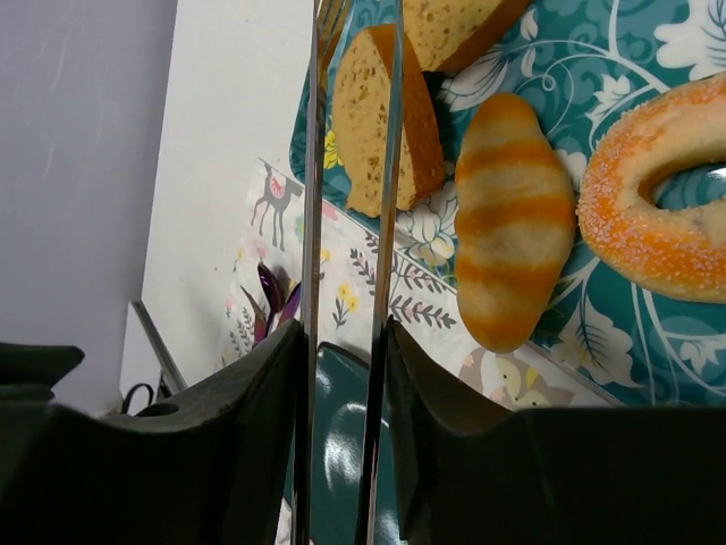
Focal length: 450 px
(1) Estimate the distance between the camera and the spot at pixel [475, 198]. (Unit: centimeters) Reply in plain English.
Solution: The depth is 21.8 cm.
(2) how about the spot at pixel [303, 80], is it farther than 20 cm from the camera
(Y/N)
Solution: Y
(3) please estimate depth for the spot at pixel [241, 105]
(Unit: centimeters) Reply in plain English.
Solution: It's roughly 47.4 cm from the lens.
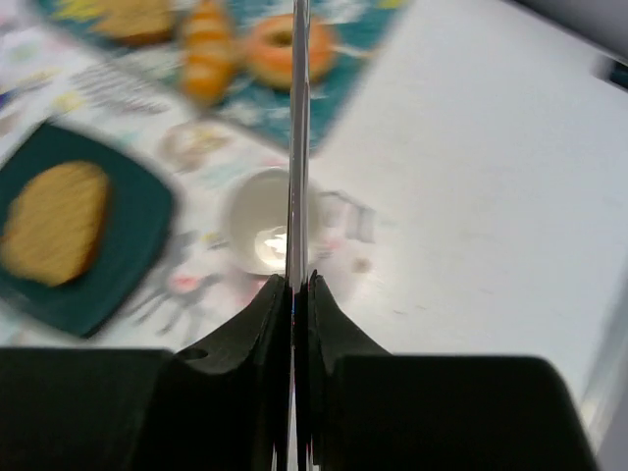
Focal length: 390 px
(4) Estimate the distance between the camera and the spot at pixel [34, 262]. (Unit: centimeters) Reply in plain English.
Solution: The depth is 35.0 cm.
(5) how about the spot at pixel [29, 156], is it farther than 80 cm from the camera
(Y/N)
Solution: N
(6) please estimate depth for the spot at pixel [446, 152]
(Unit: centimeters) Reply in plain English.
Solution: It's roughly 42.2 cm from the lens.
